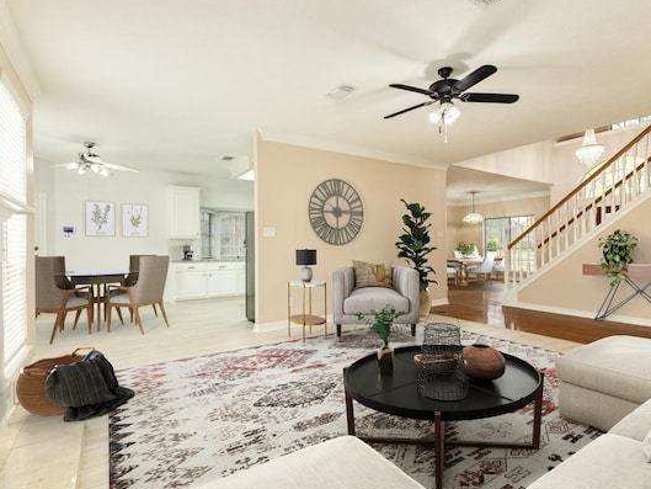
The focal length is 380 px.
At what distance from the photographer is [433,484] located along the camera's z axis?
1650 millimetres

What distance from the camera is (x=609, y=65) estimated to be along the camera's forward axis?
294 centimetres

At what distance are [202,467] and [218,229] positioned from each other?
6974 millimetres

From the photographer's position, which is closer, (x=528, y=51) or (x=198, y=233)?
(x=528, y=51)

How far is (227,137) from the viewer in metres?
5.13

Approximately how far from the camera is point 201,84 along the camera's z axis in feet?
11.3

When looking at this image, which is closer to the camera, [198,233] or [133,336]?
[133,336]

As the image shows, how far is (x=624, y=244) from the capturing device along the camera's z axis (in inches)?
189

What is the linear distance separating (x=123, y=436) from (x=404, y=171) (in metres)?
5.10

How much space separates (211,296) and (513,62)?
6.56m

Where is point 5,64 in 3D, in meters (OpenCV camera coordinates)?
(-2.14, -1.21, 2.67)

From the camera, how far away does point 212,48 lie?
111 inches

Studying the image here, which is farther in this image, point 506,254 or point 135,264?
point 506,254

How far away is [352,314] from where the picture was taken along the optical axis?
4.20 metres

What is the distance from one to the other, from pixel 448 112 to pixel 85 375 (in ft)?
10.4

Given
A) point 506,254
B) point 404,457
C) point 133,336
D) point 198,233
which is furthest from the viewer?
point 198,233

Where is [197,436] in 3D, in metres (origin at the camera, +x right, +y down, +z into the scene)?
(-0.72, 1.09, 2.18)

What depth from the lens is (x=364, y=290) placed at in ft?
14.7

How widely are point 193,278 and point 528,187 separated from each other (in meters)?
8.31

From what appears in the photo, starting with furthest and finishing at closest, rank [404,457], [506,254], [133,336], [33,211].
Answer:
[506,254] > [133,336] > [33,211] > [404,457]

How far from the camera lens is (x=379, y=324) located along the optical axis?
2141mm

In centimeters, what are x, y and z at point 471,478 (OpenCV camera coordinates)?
(67, 107, 168)

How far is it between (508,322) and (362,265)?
2.20 meters
